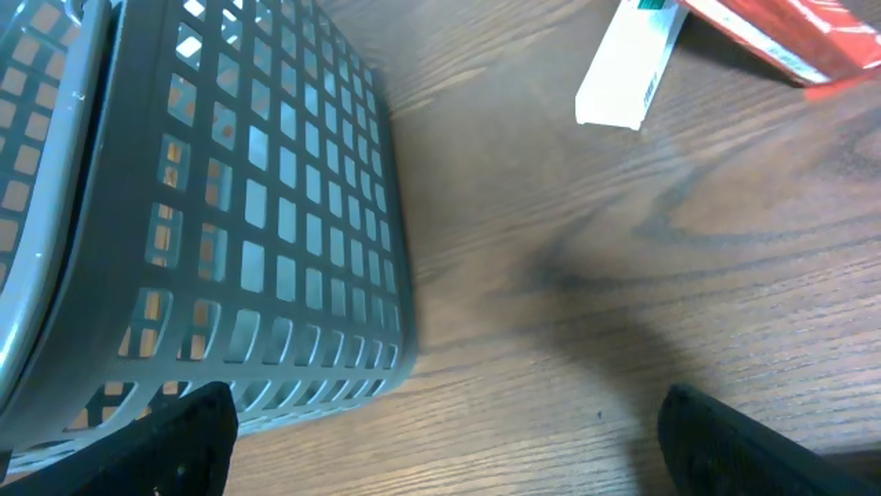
- Advance the TCP 15 cm along its approach direction: would it remain short of the grey basket @ [203, 255]? Yes or no?
- No.
- Estimate how far the grey basket @ [203, 255] sits to the left or right of the gripper tips.
- Left: 10.0 cm.
